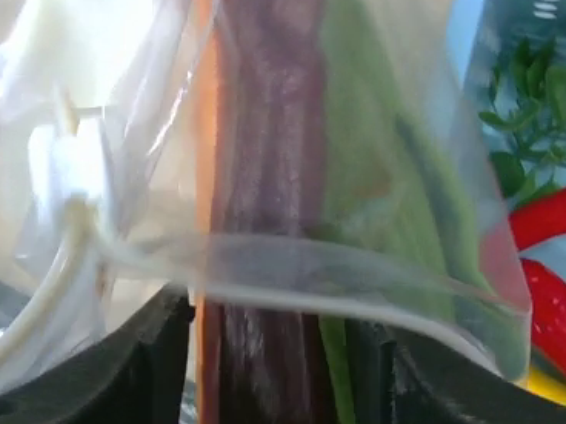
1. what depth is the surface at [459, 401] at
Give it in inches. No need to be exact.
3 in
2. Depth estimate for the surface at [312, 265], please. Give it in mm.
138 mm
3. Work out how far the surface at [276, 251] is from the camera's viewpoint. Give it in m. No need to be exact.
0.14 m
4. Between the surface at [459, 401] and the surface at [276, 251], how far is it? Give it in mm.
68 mm
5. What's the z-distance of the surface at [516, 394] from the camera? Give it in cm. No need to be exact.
8 cm
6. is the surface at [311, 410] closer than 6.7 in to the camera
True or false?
true
